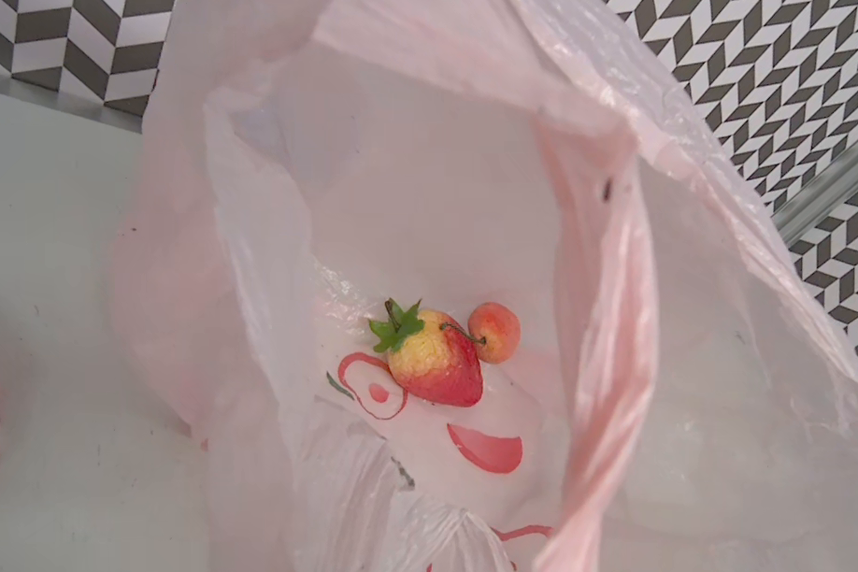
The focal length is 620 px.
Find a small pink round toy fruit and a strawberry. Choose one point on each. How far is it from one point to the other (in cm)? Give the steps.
Small pink round toy fruit: pixel (492, 321), depth: about 44.7 cm
Strawberry: pixel (423, 344), depth: about 41.0 cm
Offset in the image plane: about 4.8 cm
Depth offset = 44.7 - 41.0 = 3.7 cm
Straight-line distance = sqrt(offset in the image plane^2 + depth offset^2) = sqrt(4.8^2 + 3.7^2) = 6.1 cm
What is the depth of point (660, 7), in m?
0.48
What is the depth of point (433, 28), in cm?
9.1
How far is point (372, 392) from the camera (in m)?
0.41
